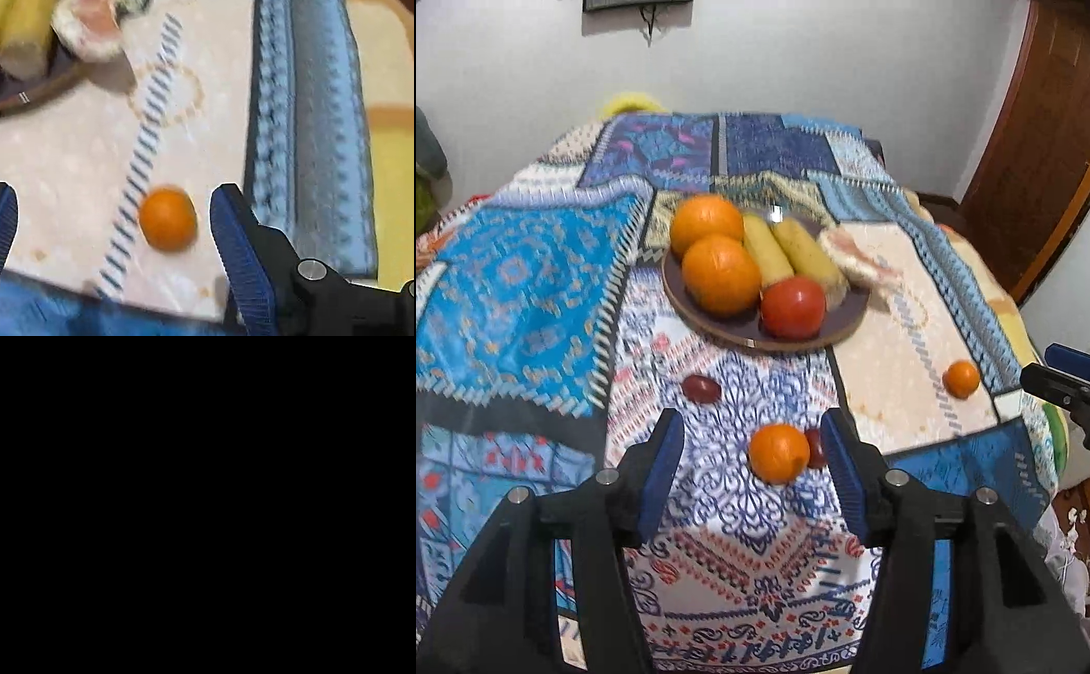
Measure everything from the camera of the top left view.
Q1. How far apart, point to point, are the pale fruit slice @ (91, 17) and point (246, 19) in mm?
A1. 126 millimeters.

Q2. What's the depth to point (292, 188) in mm?
A2. 244 millimeters.

Q3. need distance point (292, 188) to point (229, 240)
In mm, please.
A3. 145 millimeters.

Q4. Let me know the depth of the pale fruit slice @ (91, 17). In mm, please.
A4. 251 millimeters.

Q5. Point (244, 127) — depth in mm?
A5. 261 millimeters.

Q6. what's the real distance point (244, 127) to point (389, 108)
In mm, please.
A6. 118 millimeters.

